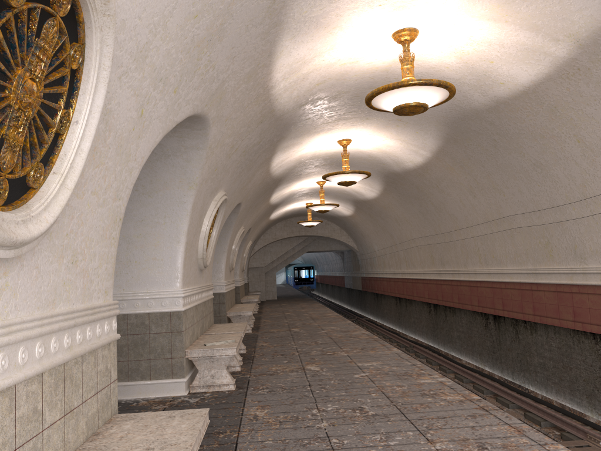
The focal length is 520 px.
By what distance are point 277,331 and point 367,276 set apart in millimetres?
12491

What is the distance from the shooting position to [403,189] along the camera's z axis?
44.2 ft

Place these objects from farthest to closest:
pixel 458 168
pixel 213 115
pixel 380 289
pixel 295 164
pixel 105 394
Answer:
pixel 380 289, pixel 295 164, pixel 458 168, pixel 213 115, pixel 105 394

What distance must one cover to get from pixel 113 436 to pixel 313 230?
22.2 meters

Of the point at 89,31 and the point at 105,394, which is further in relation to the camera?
the point at 105,394

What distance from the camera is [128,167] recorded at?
135 inches

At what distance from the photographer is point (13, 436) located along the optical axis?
2062mm

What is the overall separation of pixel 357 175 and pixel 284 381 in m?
5.02

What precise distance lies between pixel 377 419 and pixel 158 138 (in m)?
3.08

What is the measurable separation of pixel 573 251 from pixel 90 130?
7.34 metres

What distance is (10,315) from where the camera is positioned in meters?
2.09

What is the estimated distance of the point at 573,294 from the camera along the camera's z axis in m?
7.82

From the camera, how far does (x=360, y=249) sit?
2459 centimetres

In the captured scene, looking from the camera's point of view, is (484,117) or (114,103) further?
(484,117)

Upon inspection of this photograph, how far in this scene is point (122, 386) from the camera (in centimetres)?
603

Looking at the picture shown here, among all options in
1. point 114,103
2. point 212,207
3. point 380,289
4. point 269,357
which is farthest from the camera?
point 380,289

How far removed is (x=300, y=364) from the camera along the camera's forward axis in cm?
765

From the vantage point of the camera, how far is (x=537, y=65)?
6021mm

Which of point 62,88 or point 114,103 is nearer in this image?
point 62,88

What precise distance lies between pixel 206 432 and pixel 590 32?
207 inches

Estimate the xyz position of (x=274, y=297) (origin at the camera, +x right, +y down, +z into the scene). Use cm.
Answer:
(-136, 374, 2705)

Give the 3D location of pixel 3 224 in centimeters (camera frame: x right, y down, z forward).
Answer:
(-106, -1, 185)

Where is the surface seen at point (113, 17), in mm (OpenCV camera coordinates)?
(-801, -892, 2231)
